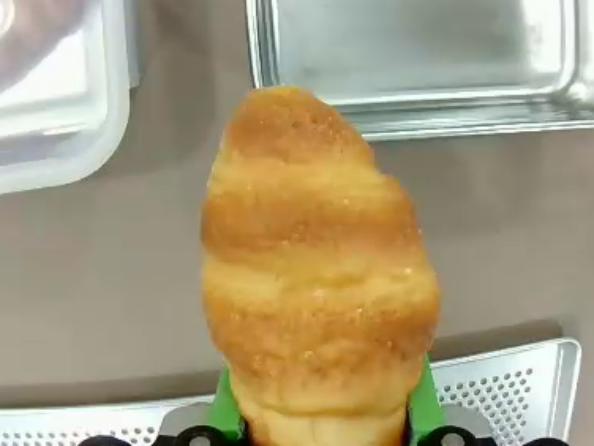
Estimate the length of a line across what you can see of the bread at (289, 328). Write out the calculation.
Actual span ≈ 4.6 cm
Edges: (209, 327), (435, 332)
Span in pixels = √((435 − 209)² + (332 − 327)²) = 226 px
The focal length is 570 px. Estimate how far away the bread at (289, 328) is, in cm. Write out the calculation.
Distance = focal length × actual span ÷ span in pixels = 570 × 4.6 ÷ 226 = 11.6 cm
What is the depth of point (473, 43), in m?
0.280
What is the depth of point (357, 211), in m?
0.109
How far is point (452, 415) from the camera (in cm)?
11.6
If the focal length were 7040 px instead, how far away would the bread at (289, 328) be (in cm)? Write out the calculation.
Distance = focal length × actual span ÷ span in pixels = 7040 × 4.6 ÷ 226 = 143.3 cm
